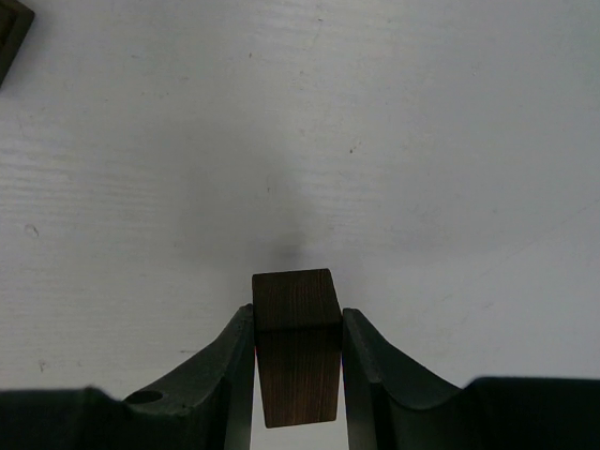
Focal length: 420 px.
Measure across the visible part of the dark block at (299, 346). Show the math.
Real size ≈ 5.9 cm
Opposite edges: (293, 271), (307, 423)
Size in the image = √((307 - 293)² + (423 - 271)²) = 153 px
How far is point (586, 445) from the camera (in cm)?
3.1
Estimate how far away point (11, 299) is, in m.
0.16
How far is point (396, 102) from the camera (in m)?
0.15
